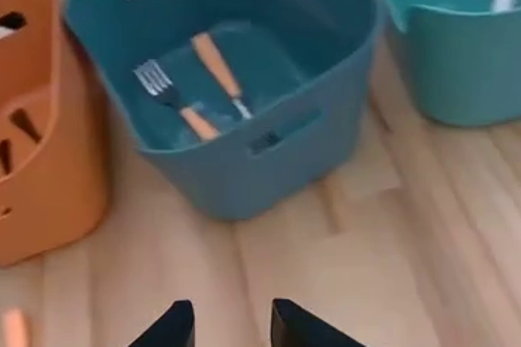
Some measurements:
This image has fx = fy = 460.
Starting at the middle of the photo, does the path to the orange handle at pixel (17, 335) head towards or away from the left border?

towards

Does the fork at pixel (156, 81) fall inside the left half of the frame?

yes

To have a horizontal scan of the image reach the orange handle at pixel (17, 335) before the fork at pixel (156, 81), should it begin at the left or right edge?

left

